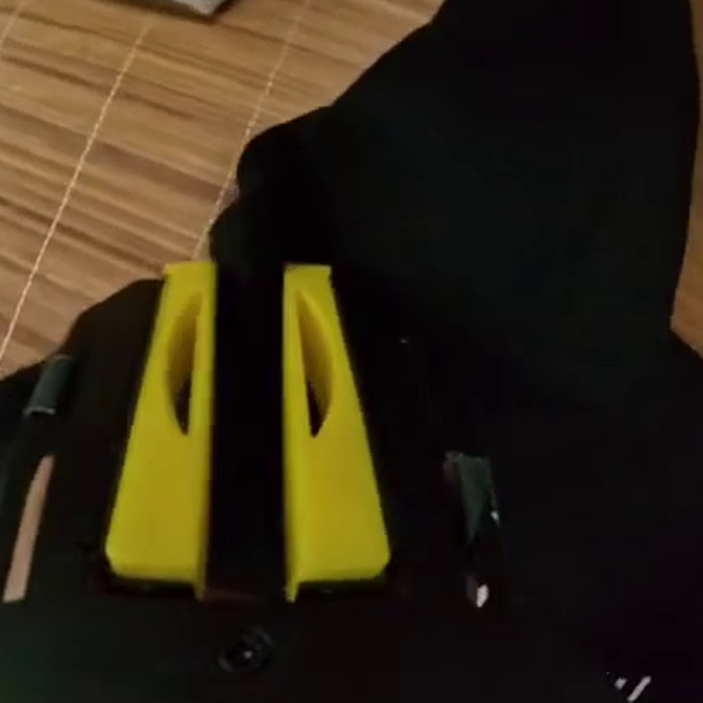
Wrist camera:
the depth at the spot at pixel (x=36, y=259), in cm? From the viewpoint of this photo, the spot at pixel (x=36, y=259) is 17 cm away.
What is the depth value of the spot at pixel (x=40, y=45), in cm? The distance between the lens and the spot at pixel (x=40, y=45) is 16 cm.
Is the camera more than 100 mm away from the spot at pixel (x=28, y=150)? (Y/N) Y
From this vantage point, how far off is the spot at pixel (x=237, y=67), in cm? The spot at pixel (x=237, y=67) sits 18 cm from the camera.
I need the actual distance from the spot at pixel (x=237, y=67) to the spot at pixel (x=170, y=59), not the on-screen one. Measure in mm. The segment joining the spot at pixel (x=237, y=67) and the spot at pixel (x=170, y=59) has a length of 30 mm.
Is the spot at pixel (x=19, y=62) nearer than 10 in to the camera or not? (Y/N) Y
